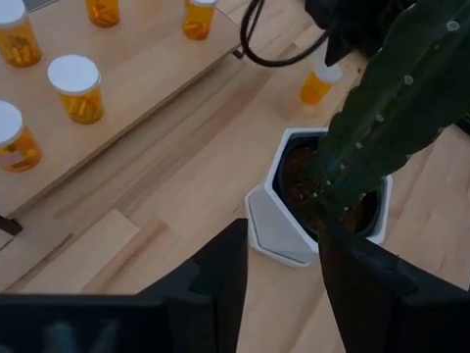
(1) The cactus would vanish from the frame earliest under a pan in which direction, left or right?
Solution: left
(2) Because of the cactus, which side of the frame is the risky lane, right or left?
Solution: right
